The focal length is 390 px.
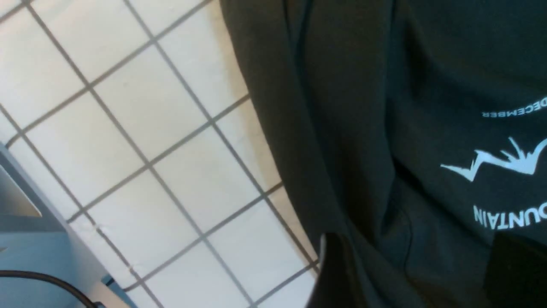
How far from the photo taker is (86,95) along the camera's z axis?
0.194m

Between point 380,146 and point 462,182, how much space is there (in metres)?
0.050

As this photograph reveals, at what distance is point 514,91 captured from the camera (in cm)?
19.6

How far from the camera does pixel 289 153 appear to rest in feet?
0.640

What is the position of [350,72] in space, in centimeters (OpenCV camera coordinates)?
(3.4, -4.4, 19.0)

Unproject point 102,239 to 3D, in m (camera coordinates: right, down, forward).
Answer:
(-0.095, 0.041, 0.206)

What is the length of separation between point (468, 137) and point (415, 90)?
38mm

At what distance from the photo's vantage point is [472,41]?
7.68 inches

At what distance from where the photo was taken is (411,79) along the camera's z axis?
19.5 centimetres

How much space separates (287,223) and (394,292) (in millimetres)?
70

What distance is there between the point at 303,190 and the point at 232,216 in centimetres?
4.2

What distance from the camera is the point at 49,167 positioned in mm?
199

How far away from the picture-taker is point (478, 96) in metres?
0.195

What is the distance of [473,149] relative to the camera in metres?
0.204

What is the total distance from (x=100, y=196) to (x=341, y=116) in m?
0.131

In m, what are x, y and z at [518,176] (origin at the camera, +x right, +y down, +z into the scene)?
(0.127, 0.008, 0.208)

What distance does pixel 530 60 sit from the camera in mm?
198

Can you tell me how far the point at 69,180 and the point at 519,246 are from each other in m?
0.198
